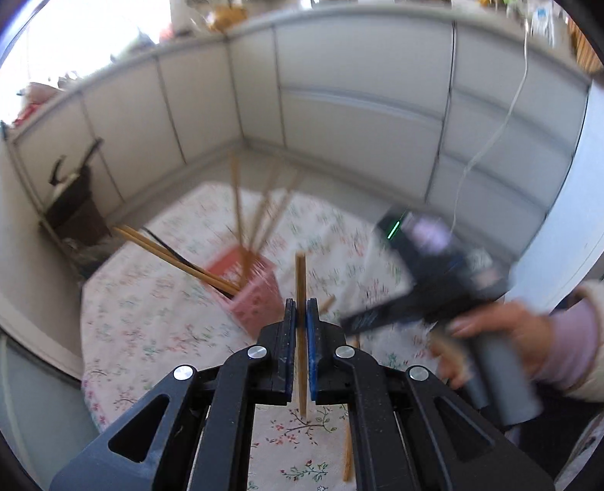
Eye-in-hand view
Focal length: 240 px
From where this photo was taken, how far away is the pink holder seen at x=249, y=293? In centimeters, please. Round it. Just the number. 25
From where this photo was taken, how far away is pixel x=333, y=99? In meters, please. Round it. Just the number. 0.78
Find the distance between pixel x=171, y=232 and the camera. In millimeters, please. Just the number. 470
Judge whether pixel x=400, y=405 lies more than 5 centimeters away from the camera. Yes.
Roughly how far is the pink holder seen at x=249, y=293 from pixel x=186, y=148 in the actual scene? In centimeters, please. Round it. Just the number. 119
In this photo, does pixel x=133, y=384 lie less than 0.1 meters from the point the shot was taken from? No.
